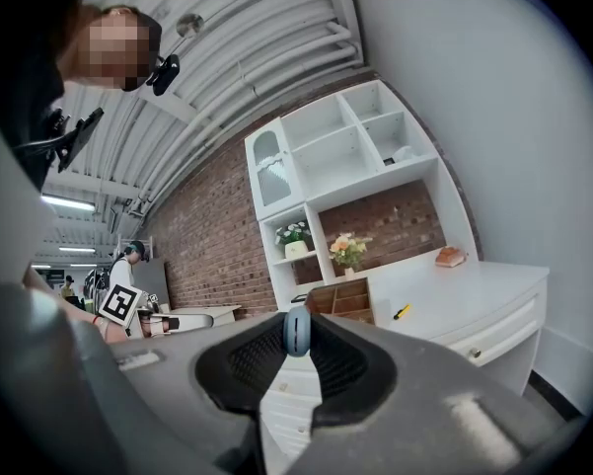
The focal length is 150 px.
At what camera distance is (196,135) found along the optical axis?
1.359 m

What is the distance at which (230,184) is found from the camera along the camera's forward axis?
1399 mm

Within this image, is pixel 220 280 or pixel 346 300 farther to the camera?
pixel 220 280

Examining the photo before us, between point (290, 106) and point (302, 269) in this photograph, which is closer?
point (302, 269)

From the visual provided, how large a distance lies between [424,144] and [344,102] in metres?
0.516

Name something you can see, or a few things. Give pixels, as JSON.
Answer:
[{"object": "box", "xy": [343, 298]}]

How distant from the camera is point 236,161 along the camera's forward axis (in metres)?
1.404

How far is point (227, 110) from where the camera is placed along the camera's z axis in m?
1.138

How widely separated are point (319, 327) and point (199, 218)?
6.152 ft

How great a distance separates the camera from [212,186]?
4.960 ft

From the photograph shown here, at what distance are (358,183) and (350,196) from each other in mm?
148

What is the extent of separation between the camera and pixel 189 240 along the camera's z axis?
1.612 metres

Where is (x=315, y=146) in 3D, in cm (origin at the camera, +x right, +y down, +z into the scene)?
(10.5, -52.1, 77.3)

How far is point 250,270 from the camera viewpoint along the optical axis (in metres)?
1.224

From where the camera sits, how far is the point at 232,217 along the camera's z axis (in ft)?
4.416

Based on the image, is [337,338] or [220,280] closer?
[337,338]

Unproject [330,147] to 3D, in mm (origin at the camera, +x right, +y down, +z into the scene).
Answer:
(198, -538, 801)

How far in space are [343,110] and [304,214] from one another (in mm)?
707
